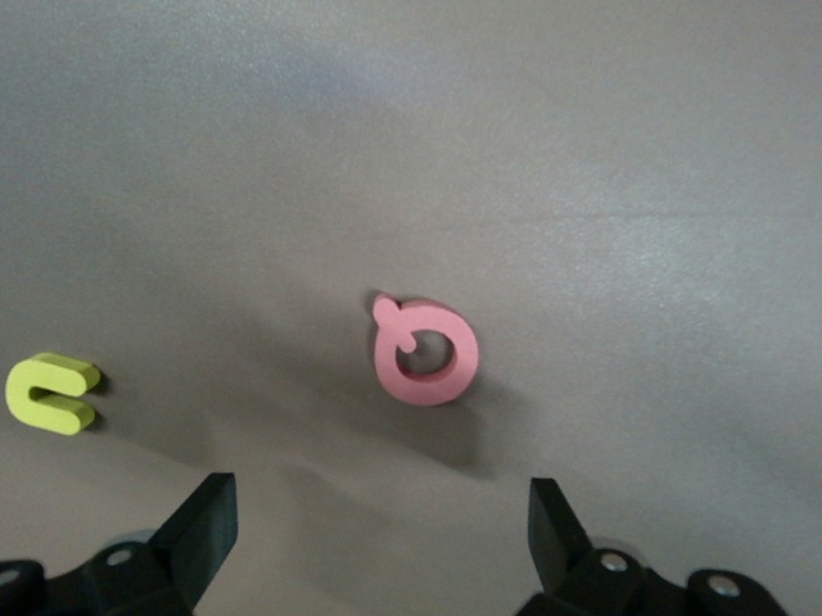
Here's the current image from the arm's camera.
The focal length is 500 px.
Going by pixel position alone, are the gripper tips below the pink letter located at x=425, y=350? yes
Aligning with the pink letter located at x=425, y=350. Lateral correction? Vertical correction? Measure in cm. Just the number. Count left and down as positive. (-1.4, -5.0)
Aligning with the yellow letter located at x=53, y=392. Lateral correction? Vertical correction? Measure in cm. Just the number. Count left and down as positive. (+11.0, -3.6)
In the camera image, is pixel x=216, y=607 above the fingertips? no
